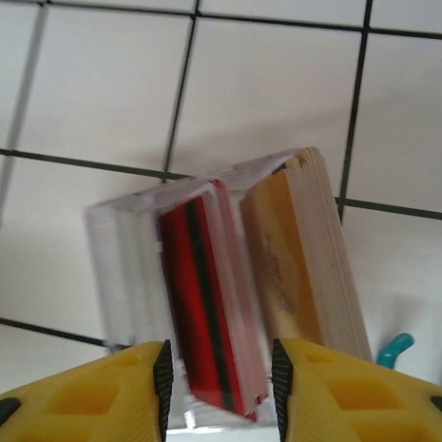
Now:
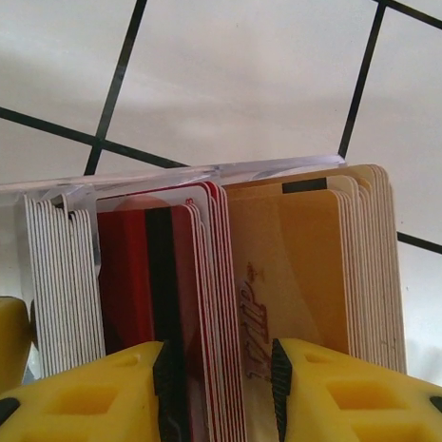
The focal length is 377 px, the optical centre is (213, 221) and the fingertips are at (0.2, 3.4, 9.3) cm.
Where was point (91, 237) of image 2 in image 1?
[152, 230]
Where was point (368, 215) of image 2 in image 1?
[308, 183]
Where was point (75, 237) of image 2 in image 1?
[143, 231]
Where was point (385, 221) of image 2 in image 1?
[322, 187]
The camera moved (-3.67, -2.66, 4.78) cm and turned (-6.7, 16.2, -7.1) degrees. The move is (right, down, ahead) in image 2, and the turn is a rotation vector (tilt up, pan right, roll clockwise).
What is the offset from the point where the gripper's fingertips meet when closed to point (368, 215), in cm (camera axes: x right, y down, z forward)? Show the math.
Match in image 1: (308, 183)
Lens distortion: small
With the camera's turn undone = (308, 183) rotated by (6.7, -16.2, 7.1) degrees = (207, 145)
Parallax in x = 207 - 368 = -161 px
Pixels from centre = 207 - 213 = -6 px
Depth = (focal length * move right - pixels from centre * move ahead) / parallax = (377 * (-3.67) - (-6) * 4.78) / (-161) = (-1383.59 - (-28.68)) / (-161) = -1354.91 / (-161) = 8.4 cm
Right of the camera = (x - centre x) * depth / focal length = (368 - 213) * 8.4 / 377 = 3.5 cm
Down from the camera = (y - centre y) * depth / focal length = (215 - 221) * 8.4 / 377 = -0.1 cm
Offset = (right, down, depth) - fingertips = (3.5, -0.1, 8.4) - (0.2, 3.4, 9.3) = (3.3, -3.5, -0.9) cm
Would the fingertips close on that exact spot? no
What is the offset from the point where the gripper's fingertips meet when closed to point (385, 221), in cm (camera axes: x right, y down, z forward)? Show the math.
Match in image 1: (322, 187)
Lens distortion: small
With the camera's turn undone = (322, 187) rotated by (6.7, -16.2, 7.1) degrees = (219, 151)
Parallax in x = 219 - 385 = -166 px
Pixels from centre = 219 - 213 = 6 px
Depth = (focal length * move right - pixels from centre * move ahead) / parallax = (377 * (-3.67) - 6 * 4.78) / (-166) = (-1383.59 - 28.68) / (-166) = -1412.27 / (-166) = 8.5 cm
Right of the camera = (x - centre x) * depth / focal length = (385 - 213) * 8.5 / 377 = 3.9 cm
Down from the camera = (y - centre y) * depth / focal length = (221 - 221) * 8.5 / 377 = 0.0 cm
Offset = (right, down, depth) - fingertips = (3.9, 0.0, 8.5) - (0.2, 3.4, 9.3) = (3.7, -3.4, -0.8) cm
Would the fingertips close on that exact spot? no
